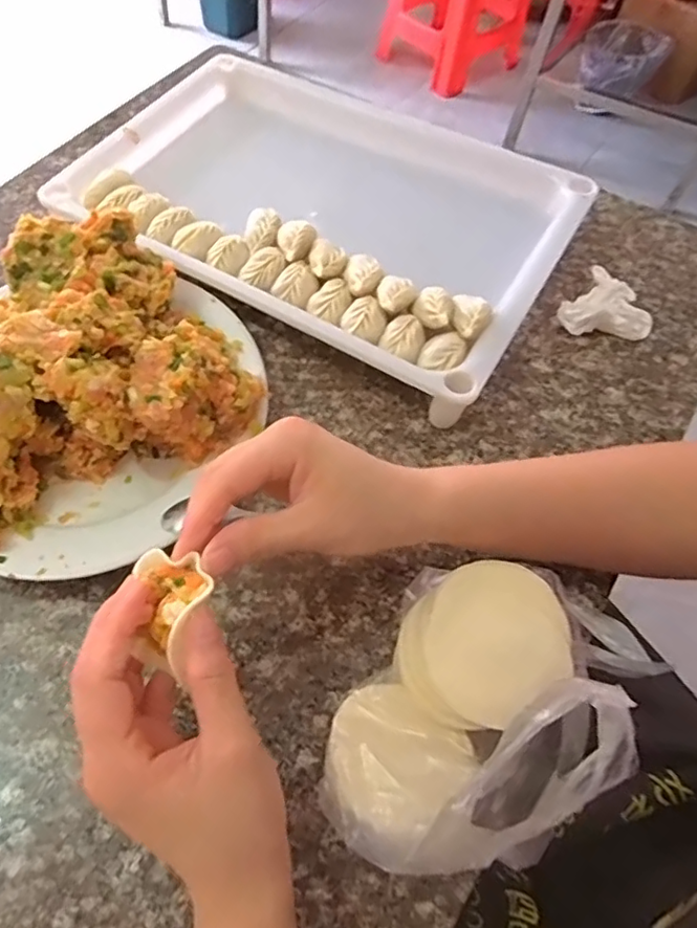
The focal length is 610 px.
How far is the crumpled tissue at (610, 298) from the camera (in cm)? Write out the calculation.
Edges: (590, 273), (652, 325)
Physical size ~ 6.1 cm
Apparent size = sqrt((652 - 590)**2 + (325 - 273)**2) = 81 px
Distance from the camera = focal length * physical size / apparent size = 610 * 6.1 / 81 = 45.9 cm
